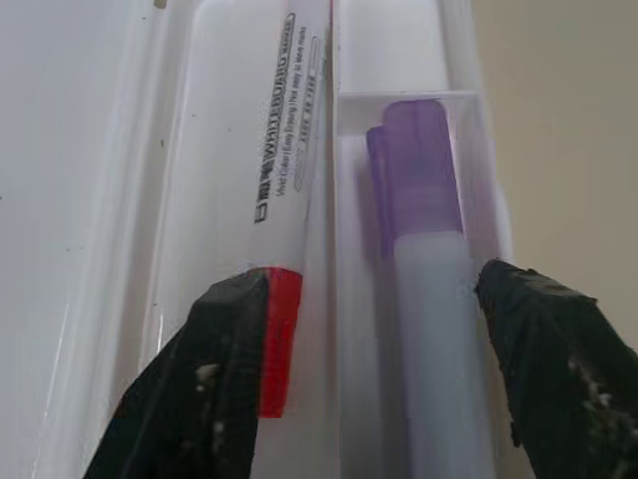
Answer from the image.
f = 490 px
viewer distance to the surface at column 284, row 404: 11.5 cm
range delta the surface at column 225, row 143 minus the surface at column 5, row 205: 3.0 cm
depth excess of the surface at column 158, row 40 over the surface at column 52, row 422: 4.4 cm
